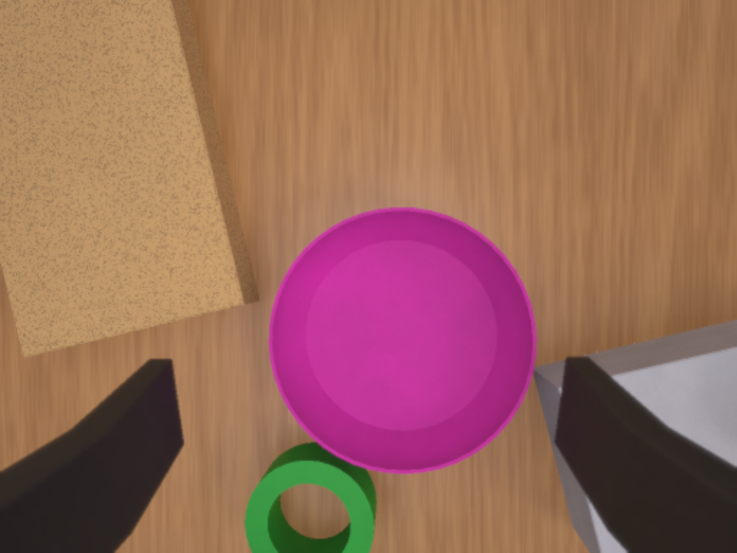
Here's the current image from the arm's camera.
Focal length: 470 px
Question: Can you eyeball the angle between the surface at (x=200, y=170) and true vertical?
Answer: 89°.

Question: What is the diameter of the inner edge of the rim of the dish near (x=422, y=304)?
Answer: 10cm.

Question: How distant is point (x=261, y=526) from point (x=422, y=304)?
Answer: 11cm.

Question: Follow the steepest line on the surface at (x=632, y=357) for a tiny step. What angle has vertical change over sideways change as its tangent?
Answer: 90°.

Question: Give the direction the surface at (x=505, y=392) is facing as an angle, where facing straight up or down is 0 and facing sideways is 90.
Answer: 56°.

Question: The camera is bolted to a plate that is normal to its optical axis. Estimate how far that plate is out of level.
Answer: 4°.

